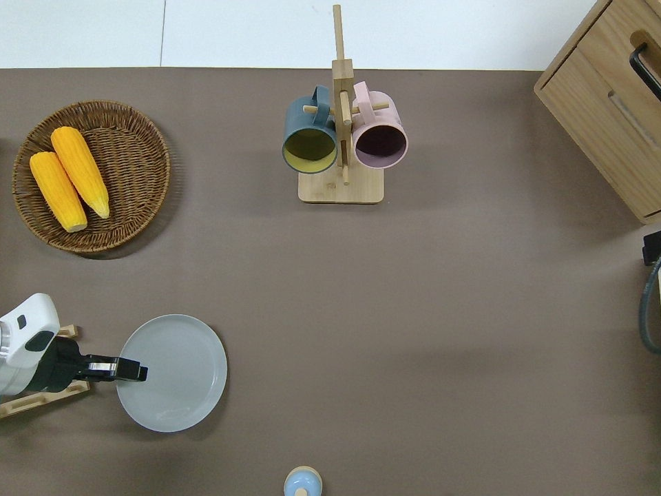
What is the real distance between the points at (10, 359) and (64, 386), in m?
0.091
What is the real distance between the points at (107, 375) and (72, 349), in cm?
7.8
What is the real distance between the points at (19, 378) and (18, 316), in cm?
7.5
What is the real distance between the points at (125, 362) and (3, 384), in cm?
14.7
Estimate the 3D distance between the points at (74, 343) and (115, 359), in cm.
5.7
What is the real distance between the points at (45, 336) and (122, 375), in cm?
12.7
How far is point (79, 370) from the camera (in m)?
0.641
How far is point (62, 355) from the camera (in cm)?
62.5
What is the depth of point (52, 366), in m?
0.613
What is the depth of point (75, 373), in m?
0.637
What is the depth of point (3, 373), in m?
0.561
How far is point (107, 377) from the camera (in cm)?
69.1
